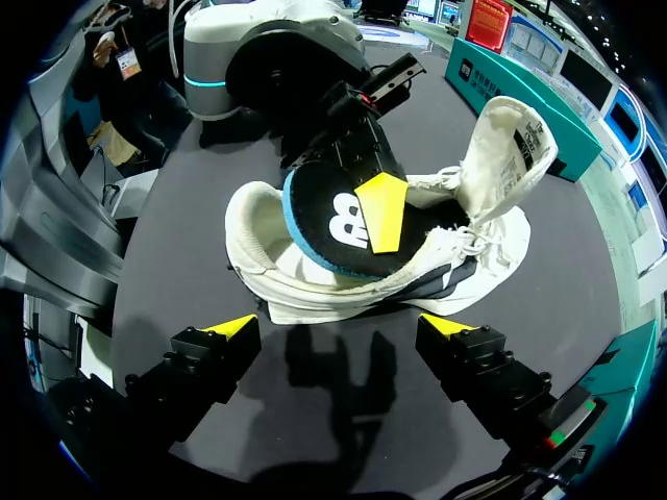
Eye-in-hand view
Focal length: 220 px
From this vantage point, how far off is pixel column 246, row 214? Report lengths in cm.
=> 11 cm.
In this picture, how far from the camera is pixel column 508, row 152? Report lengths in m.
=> Pixel column 508, row 152 sits about 0.10 m away.
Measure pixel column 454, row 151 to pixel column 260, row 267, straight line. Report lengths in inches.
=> Roughly 13 in.
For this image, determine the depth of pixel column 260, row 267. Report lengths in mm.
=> I'd estimate 110 mm.
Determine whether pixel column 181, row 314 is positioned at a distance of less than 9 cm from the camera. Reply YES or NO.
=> NO.
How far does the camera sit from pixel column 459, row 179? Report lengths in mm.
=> Pixel column 459, row 179 sits about 135 mm away.
